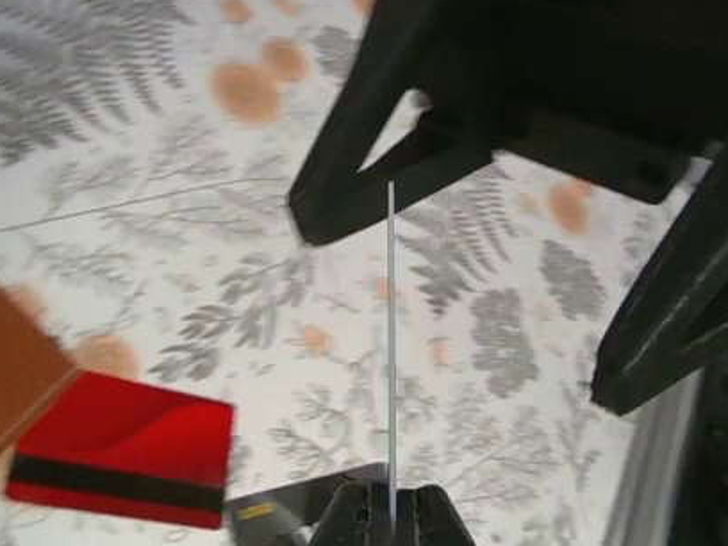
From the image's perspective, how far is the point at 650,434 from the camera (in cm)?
49.4

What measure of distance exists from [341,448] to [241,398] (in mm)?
54

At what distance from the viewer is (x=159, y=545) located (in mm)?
300

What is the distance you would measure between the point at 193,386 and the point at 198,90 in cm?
15.5

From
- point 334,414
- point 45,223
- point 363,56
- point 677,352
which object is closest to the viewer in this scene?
point 677,352

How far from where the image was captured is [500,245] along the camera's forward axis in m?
0.480

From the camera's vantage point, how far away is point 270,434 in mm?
344

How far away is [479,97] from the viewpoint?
0.197 metres

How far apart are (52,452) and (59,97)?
6.23 inches

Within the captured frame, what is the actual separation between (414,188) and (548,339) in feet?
1.003

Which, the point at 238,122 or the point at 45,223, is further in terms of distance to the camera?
the point at 238,122

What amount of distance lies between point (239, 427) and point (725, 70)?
0.797ft

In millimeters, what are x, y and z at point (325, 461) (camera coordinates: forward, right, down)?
(354, -17, 85)

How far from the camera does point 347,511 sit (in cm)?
8.4

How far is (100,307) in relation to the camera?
1.054 ft

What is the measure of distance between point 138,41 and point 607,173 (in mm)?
271

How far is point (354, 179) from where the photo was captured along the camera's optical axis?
17.3 centimetres

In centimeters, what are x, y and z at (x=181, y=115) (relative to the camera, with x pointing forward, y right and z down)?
(38.2, -9.0, -7.8)

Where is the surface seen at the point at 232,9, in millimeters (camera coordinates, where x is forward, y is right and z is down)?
(428, -73, -147)

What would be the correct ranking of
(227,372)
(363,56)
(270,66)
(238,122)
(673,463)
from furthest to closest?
(673,463) → (270,66) → (238,122) → (227,372) → (363,56)

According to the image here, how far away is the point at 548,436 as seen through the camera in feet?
1.446

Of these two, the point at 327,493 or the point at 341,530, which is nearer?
the point at 341,530

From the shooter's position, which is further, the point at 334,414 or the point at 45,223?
the point at 334,414
